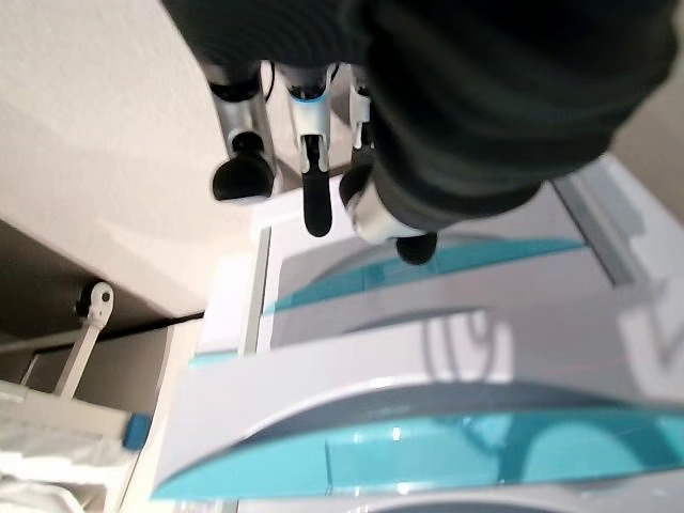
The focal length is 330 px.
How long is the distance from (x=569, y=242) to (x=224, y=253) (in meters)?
0.842

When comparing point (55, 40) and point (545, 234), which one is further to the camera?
point (55, 40)

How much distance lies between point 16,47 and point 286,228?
0.541 meters

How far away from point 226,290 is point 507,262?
49.8 cm

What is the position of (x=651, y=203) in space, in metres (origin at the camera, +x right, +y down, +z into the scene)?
(0.350, -0.086, 0.363)

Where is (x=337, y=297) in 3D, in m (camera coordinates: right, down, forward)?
(0.002, 0.022, 0.448)

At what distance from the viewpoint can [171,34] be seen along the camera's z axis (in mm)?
548

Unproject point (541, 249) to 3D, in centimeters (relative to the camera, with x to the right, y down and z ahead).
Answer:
(23.3, -3.6, 37.2)

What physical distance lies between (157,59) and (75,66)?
149 millimetres

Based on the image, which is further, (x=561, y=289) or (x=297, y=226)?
(x=297, y=226)

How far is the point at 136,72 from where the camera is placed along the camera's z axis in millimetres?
589

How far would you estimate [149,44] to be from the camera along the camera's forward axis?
557 mm

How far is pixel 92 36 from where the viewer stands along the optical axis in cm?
54.5

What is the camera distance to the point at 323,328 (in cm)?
42.8

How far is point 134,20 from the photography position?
53.2 cm

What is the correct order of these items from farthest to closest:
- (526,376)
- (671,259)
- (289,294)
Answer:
(289,294) > (671,259) > (526,376)

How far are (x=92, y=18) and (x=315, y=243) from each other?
0.505 m

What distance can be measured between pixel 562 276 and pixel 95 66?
793 mm

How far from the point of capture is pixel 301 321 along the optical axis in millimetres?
451

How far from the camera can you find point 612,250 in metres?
0.344

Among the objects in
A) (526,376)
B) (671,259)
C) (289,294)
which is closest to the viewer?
(526,376)

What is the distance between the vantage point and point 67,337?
1352 millimetres

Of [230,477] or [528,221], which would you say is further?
[528,221]
